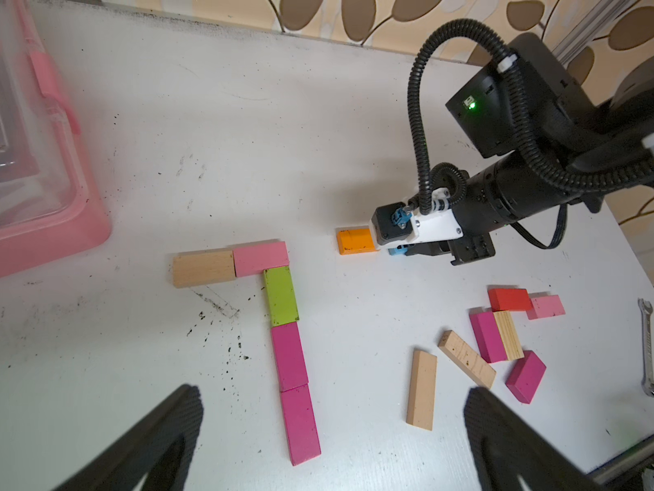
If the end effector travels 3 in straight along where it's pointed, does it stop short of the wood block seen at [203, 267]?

Yep

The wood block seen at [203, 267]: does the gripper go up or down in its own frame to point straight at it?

Down

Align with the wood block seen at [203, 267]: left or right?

Left

